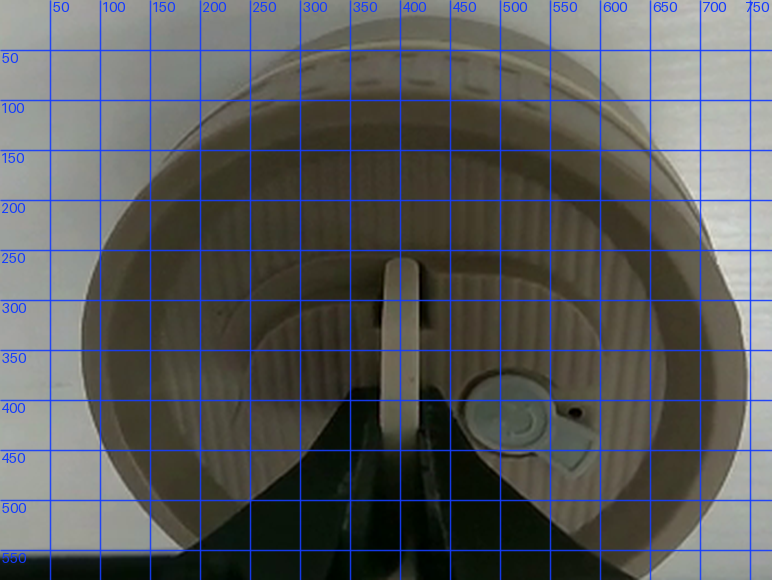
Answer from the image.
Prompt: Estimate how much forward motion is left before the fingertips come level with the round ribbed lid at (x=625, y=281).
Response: Approx. 0.8cm.

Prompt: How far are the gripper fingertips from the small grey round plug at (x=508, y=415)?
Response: Approx. 1.9cm.

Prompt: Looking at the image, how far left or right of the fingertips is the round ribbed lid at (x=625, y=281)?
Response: 3.5cm right.

